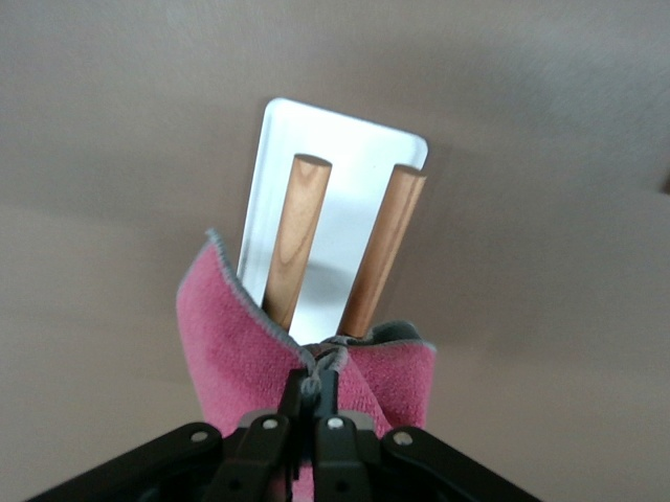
depth to the tray at [345, 157]: 0.269 m
closer to camera (the cloth at [225, 334] vs pixel [89, 292]): The cloth at [225, 334]
measured depth of pixel [483, 183]: 0.281 m
sensor-to-pixel [644, 212] distance: 0.291 m
pixel [166, 456] distance from viewpoint: 0.103 m
pixel [445, 276] camera depth: 0.317 m
